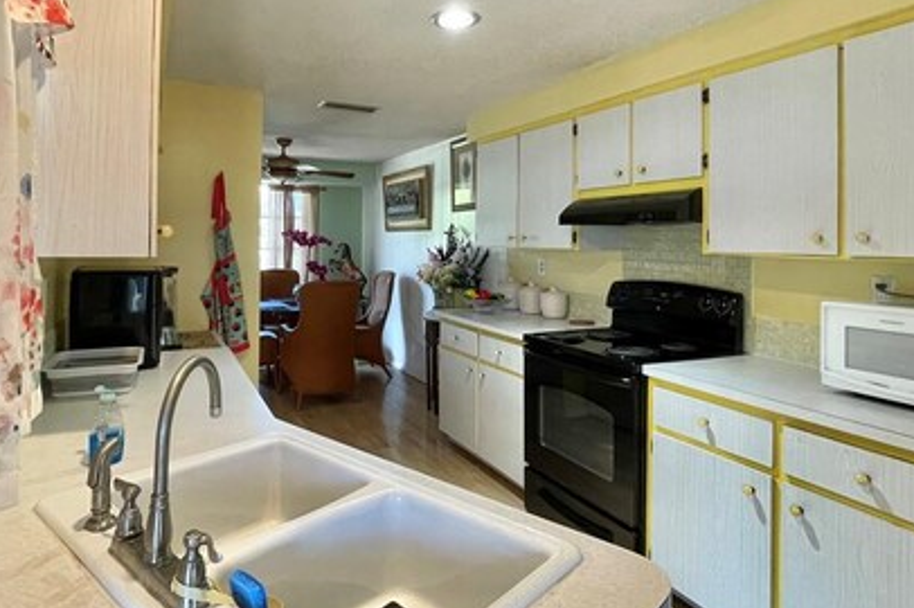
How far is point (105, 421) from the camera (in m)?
0.956
